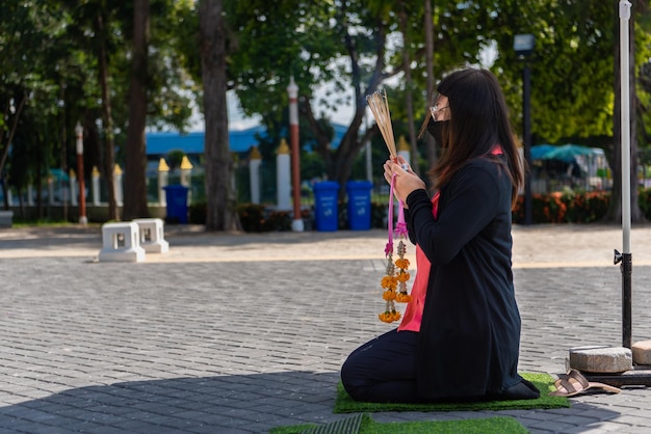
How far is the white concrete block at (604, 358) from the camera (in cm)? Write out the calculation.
Edges: (568, 359), (632, 359)
Actual size ~ 34.7 cm
Size in the image = 632 - 568 = 64 px
Focal length ~ 1090 px
Depth = focal length * actual size / size in the image = 1090 * 34.7 / 64 = 591.0 cm
